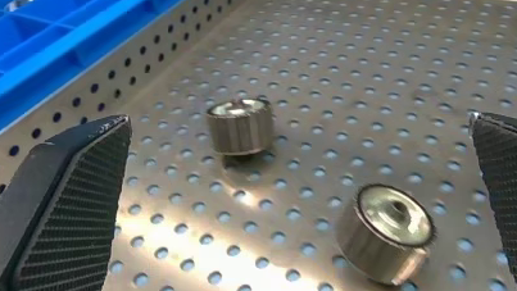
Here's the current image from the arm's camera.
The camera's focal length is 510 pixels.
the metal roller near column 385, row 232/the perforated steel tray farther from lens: the perforated steel tray
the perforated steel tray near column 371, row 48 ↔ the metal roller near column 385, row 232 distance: 190 mm
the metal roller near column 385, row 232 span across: 36 mm
